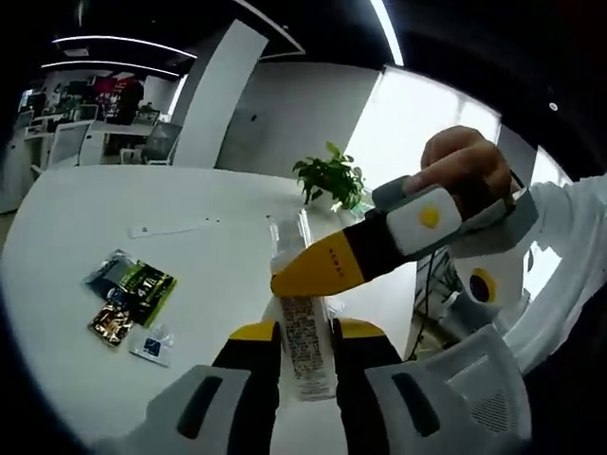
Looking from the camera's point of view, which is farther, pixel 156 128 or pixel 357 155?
pixel 357 155

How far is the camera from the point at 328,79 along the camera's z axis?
94.61 inches

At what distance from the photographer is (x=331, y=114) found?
8.062 ft

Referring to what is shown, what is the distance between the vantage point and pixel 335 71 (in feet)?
7.670

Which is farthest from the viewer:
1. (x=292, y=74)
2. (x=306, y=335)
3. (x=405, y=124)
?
(x=292, y=74)

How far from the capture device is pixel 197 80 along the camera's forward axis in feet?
6.114

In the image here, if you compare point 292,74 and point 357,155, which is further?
point 292,74

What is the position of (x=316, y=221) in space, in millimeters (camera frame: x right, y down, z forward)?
(38, -28, 899)

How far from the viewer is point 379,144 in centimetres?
225.9

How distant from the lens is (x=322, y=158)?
8.500ft

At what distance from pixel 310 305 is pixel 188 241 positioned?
0.412 metres

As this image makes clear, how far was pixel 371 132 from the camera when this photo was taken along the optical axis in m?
2.290

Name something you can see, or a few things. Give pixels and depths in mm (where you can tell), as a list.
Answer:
- white table (85, 213)
- potted plant (330, 181): 965 mm
- slim clear bottle (303, 353)
- white strip (175, 227): 423 mm

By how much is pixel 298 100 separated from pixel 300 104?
104 millimetres

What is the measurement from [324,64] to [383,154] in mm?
1798

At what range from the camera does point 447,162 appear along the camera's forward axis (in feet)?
0.255

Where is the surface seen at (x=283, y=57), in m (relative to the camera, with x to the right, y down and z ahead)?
(-0.457, -3.159, 2.710)

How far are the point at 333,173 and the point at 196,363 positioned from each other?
929 millimetres
